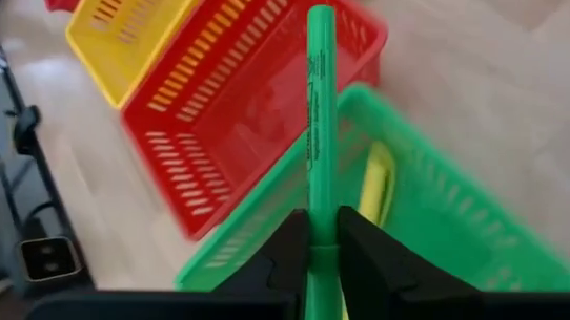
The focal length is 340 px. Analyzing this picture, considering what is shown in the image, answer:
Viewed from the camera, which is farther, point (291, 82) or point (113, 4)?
point (113, 4)

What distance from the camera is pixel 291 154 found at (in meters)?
0.163

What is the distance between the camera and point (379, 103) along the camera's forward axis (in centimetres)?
14.9

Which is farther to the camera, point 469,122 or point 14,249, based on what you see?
point 14,249

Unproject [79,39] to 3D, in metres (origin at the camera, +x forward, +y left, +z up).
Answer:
(0.280, 0.169, 0.100)

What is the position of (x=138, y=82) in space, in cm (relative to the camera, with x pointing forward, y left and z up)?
(22.7, 9.8, 5.2)

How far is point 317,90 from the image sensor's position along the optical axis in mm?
102

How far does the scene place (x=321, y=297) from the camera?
93mm

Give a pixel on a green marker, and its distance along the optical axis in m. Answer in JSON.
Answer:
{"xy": [320, 98], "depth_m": 0.101}

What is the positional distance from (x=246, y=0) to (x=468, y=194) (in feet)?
0.575

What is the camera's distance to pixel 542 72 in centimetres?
16.5

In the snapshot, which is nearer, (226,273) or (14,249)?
(226,273)

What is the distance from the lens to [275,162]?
0.170 m

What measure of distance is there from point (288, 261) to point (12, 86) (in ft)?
1.748

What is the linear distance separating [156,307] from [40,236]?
0.367 metres

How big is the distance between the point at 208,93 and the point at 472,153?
182mm

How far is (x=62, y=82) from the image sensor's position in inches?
15.11

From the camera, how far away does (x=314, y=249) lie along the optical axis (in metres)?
0.095
